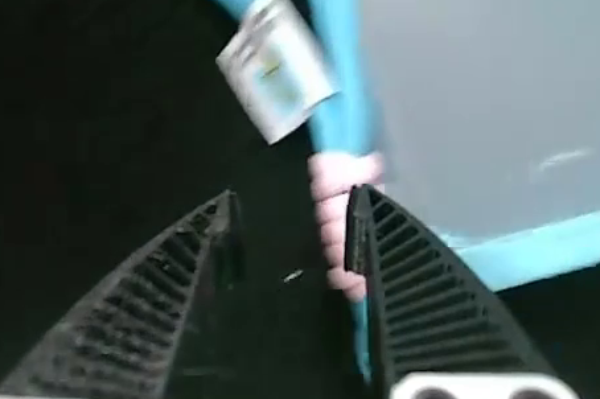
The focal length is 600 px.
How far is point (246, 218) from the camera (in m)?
0.162
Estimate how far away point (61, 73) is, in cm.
17.2
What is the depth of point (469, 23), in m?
0.166
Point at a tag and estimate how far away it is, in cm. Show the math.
Position in the image: (278, 68)
Opposite edges: (244, 20), (309, 117)
Span in the image = sqrt((309 - 244)^2 + (117 - 20)^2) = 117 px
True span ≈ 3.1 cm
Distance = focal length * true span / span in the image = 600 * 3.1 / 117 = 15.9 cm
